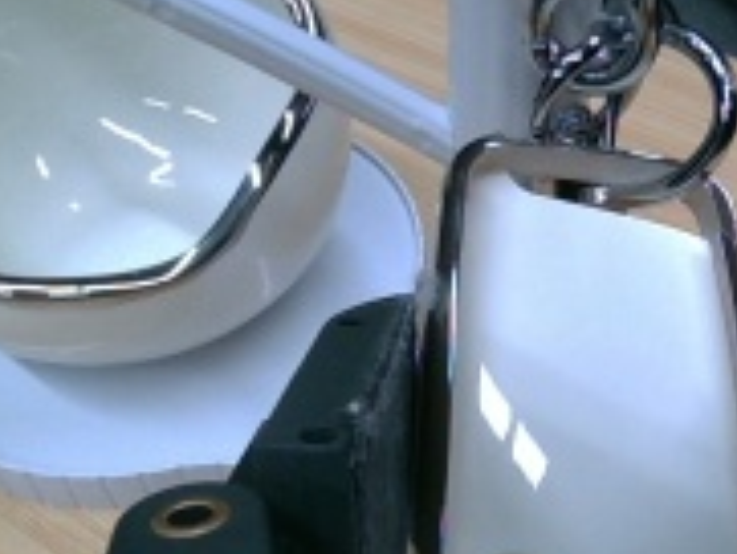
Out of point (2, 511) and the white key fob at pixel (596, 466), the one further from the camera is point (2, 511).
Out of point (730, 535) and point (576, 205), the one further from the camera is point (576, 205).
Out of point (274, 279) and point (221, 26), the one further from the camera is point (274, 279).
